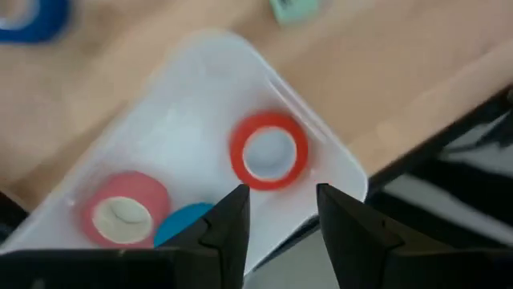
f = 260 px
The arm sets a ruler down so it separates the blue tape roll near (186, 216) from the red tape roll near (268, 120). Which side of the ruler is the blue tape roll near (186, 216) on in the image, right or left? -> left
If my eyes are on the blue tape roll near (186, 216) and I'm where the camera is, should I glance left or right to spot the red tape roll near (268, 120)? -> right
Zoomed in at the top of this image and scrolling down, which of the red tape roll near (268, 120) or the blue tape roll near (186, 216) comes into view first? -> the red tape roll
